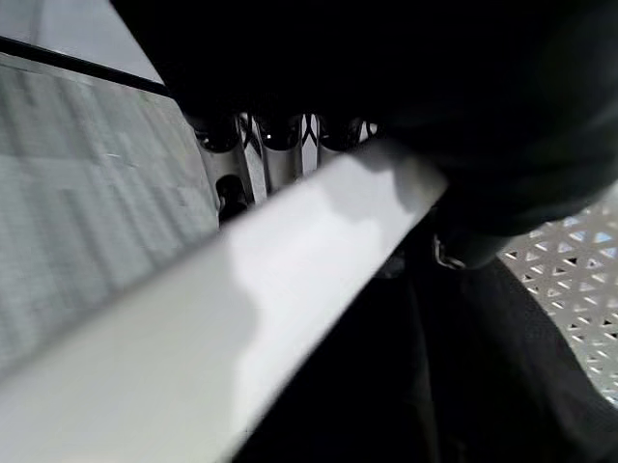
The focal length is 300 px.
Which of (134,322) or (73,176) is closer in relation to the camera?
(134,322)

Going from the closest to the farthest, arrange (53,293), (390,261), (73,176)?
(390,261) < (53,293) < (73,176)

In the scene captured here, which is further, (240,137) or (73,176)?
(73,176)

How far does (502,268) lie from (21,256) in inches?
32.51

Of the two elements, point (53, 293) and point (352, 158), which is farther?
point (53, 293)

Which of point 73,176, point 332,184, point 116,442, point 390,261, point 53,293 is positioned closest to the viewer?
point 116,442

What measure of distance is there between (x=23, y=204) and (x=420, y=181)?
2.924 feet

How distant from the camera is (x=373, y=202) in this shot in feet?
0.22

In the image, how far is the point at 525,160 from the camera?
0.197 feet

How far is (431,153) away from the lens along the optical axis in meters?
0.07

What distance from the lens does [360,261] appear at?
62mm

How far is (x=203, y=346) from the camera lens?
0.05m

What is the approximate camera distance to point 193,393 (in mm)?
47

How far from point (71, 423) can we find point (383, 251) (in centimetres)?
5.8

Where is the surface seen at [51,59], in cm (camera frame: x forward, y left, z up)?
(89.1, 78.9, 56.8)

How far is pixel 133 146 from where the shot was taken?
38.65 inches

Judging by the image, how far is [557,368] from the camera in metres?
0.08

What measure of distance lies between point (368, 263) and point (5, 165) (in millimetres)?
960

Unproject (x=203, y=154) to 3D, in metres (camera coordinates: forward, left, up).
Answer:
(0.110, 0.041, 0.035)

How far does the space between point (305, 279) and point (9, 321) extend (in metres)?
0.74

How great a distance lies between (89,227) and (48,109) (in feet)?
1.34

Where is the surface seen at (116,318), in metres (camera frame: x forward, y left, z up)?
(0.046, 0.030, -0.010)

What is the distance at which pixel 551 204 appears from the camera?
68 mm
